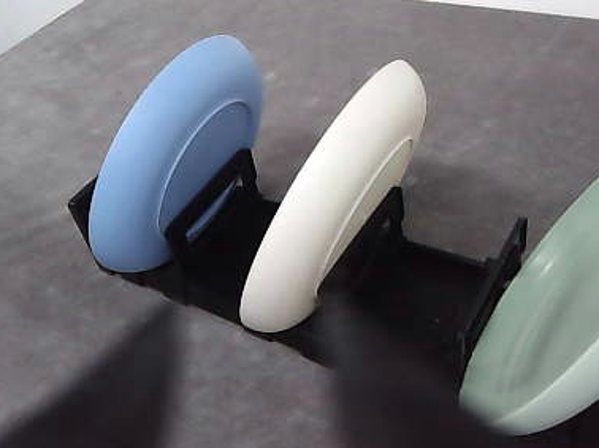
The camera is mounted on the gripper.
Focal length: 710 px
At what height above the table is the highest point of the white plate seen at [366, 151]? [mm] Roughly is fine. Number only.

184

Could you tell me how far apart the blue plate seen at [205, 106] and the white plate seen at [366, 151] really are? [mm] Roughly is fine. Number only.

137

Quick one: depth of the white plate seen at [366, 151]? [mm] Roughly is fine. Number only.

398

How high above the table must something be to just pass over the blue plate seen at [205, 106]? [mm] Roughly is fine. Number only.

185

